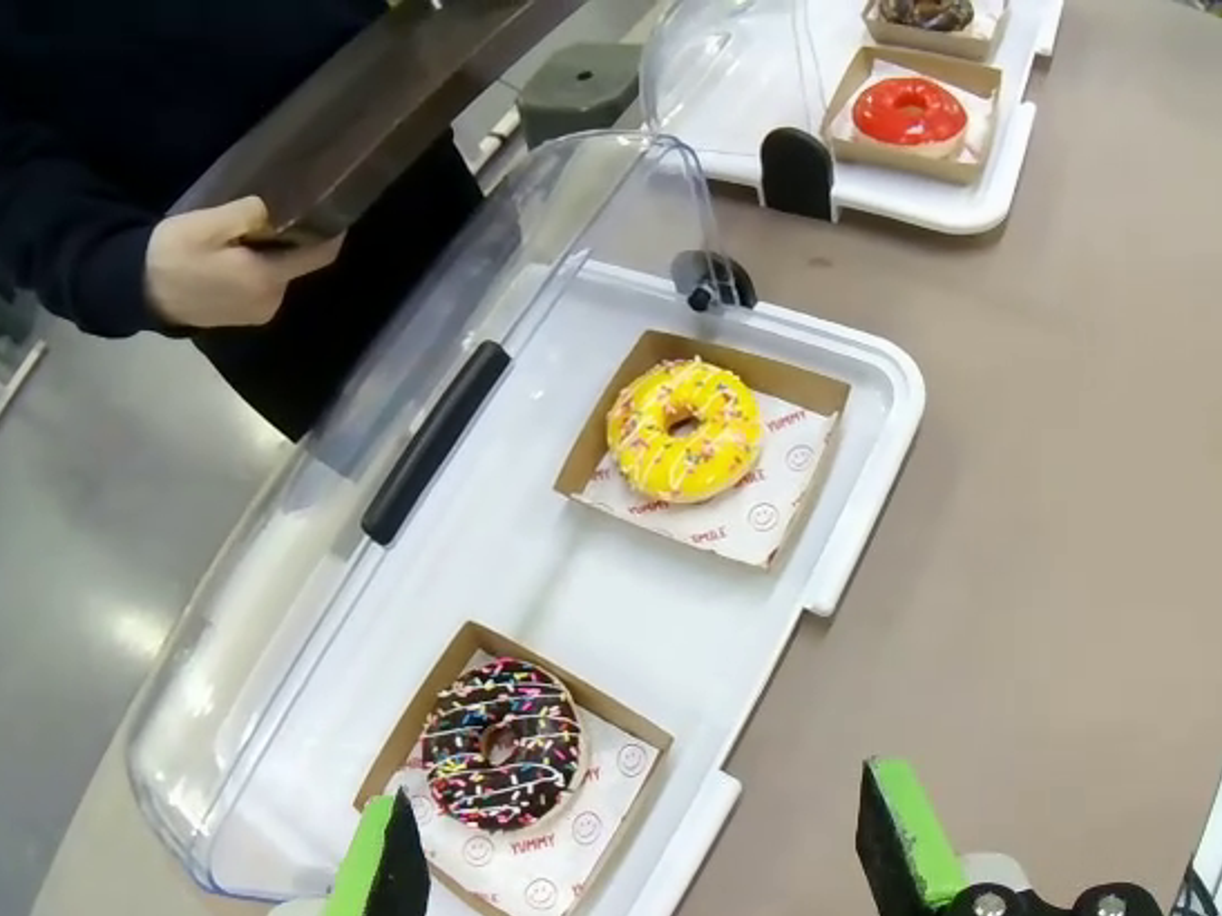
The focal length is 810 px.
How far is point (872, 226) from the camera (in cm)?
54.9
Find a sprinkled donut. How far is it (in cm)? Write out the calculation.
Pixel: (503, 704)
Endpoints: (502, 660), (502, 829)
Size in the image = 829 − 660 = 169 px
True size ≈ 9.2 cm
Depth = focal length × true size ÷ size in the image = 810 × 9.2 ÷ 169 = 44.1 cm
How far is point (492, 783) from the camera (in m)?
0.409
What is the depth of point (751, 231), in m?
0.572
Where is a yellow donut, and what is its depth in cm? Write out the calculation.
Pixel: (689, 468)
Endpoints: (617, 465), (753, 397)
Size in the image = √((753 − 617)² + (465 − 397)²) = 152 px
True size ≈ 9.1 cm
Depth = focal length × true size ÷ size in the image = 810 × 9.1 ÷ 152 = 48.5 cm
